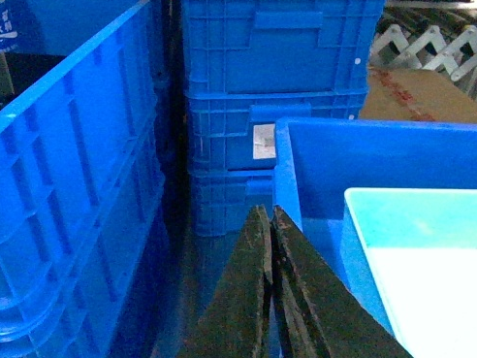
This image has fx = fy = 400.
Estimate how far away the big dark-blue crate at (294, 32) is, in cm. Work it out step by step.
True span ≈ 29.8 cm
Endpoints: (183, 27), (372, 36)
Span in the image = √((372 − 183)² + (36 − 27)²) = 189 px
Distance from the camera = focal length × true span / span in the image = 400 × 29.8 / 189 = 63.1 cm
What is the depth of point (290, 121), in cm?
52.6
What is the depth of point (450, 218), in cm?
51.0
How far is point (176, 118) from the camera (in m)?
0.767
